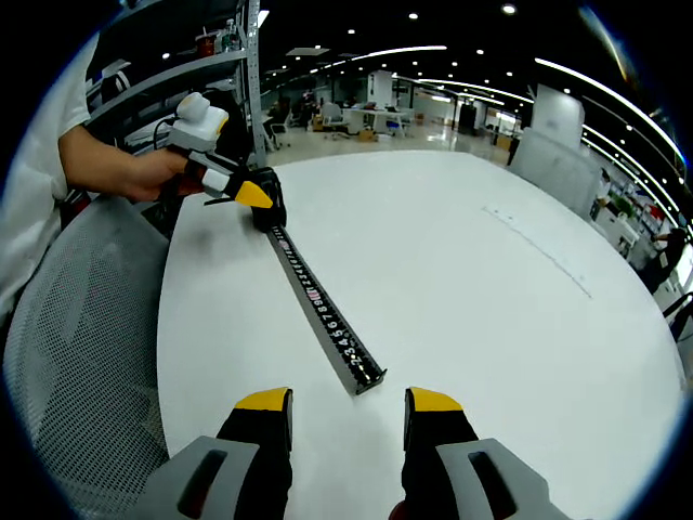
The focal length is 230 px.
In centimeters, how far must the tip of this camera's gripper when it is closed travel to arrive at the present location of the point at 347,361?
4.6

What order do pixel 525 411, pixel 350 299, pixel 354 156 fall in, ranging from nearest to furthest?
pixel 525 411, pixel 350 299, pixel 354 156

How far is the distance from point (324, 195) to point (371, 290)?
266 millimetres

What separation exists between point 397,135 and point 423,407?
16.945 feet

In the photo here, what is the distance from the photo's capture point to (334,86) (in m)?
4.405

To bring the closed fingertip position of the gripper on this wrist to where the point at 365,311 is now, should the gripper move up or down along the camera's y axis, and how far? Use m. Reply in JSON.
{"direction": "up", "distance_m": 0.026}

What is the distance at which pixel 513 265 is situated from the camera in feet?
0.863

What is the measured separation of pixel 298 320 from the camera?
20.9 centimetres

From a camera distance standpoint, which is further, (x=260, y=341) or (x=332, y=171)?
(x=332, y=171)

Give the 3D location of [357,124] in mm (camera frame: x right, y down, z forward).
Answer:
(157, -3171, 4104)

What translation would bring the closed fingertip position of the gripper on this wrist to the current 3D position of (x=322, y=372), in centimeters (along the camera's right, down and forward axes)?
(-2.6, 1.5, 4.1)

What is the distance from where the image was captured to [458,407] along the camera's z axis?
0.078m

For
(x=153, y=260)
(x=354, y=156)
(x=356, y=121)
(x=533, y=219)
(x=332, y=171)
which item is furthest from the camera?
(x=356, y=121)

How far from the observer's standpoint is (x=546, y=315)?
0.192 meters

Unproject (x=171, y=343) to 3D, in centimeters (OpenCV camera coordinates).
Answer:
(-18.5, 7.2, 17.6)

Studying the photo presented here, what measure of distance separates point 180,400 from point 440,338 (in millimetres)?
236

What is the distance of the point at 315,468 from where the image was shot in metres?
0.111

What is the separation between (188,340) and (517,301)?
1.168 feet

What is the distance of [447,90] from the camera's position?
4100 mm

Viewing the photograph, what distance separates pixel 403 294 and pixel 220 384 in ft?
0.636

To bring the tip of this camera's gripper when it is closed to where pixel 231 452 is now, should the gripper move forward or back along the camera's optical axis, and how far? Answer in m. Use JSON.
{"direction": "back", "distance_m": 0.076}

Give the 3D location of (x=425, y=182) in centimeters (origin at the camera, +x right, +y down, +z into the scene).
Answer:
(17.6, -21.6, 49.1)

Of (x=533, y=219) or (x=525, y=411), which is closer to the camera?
(x=525, y=411)

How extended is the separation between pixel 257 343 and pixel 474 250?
0.966 feet

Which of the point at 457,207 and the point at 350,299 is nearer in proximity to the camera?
the point at 350,299

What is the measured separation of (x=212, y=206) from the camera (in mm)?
423

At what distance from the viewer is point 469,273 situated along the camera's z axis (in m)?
0.254
